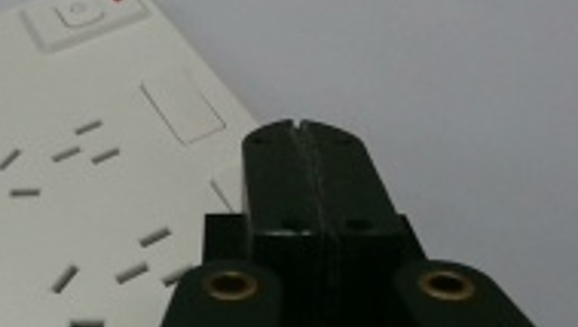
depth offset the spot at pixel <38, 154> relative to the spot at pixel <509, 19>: -80 millimetres.
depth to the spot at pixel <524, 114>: 226 millimetres.
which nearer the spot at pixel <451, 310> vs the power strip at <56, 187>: The spot at pixel <451, 310>.
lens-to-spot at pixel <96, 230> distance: 163 millimetres.
